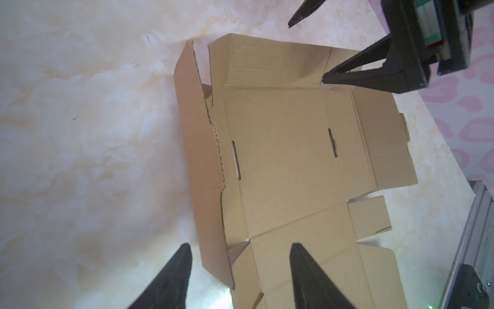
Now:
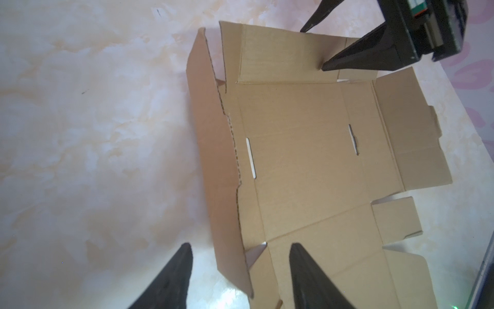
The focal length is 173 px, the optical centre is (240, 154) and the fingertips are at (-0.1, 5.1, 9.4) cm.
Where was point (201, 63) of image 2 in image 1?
[189, 82]
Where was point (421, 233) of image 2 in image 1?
[391, 229]
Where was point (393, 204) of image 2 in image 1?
[366, 203]
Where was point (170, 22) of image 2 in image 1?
[159, 47]
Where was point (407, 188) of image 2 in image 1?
[379, 187]
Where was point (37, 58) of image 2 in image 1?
[29, 86]
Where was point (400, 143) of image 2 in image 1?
[375, 146]
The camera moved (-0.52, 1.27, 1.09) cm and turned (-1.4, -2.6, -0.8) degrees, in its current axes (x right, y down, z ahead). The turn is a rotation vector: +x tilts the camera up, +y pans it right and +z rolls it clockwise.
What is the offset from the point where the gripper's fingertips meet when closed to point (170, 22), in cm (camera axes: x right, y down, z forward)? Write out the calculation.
Same point in image 1: (159, 47)
Lens distortion: small
Without the rotation = (159, 47) rotated by (1.4, 2.6, 0.8) degrees = (169, 42)
Parallax in y = 42 - 22 = 20 px
Pixels from centre = 42 - 154 = -112 px
Depth = (focal length · move down - pixels from centre · move ahead) / parallax = (173 · 1.27 - (-112) · 1.09) / 20 = (219.71 - (-122.08)) / 20 = 341.79 / 20 = 17.1 cm
Right of the camera ≈ -6.9 cm
Down from the camera ≈ -12.2 cm
From the fingertips = (right, down, depth) - fingertips = (-6.9, -12.2, 17.1) - (-0.1, 5.1, 9.4) = (-6.8, -17.3, 7.7) cm
Would closing now pinch that exact spot? no
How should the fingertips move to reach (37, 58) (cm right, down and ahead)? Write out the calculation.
Same point in image 1: (29, 86)
Lens distortion: small
Without the rotation = (29, 86) rotated by (1.4, 2.6, 0.8) degrees = (47, 82)
Parallax in y = 82 - 58 = 24 px
Pixels from centre = 82 - 154 = -72 px
Depth = (focal length · move down - pixels from centre · move ahead) / parallax = (173 · 1.27 - (-72) · 1.09) / 24 = (219.71 - (-78.48)) / 24 = 298.19 / 24 = 12.4 cm
Right of the camera ≈ -14.6 cm
Down from the camera ≈ -6.5 cm
From the fingertips = (right, down, depth) - fingertips = (-14.6, -6.5, 12.4) - (-0.1, 5.1, 9.4) = (-14.5, -11.6, 3.0) cm
Would closing now pinch that exact spot? no
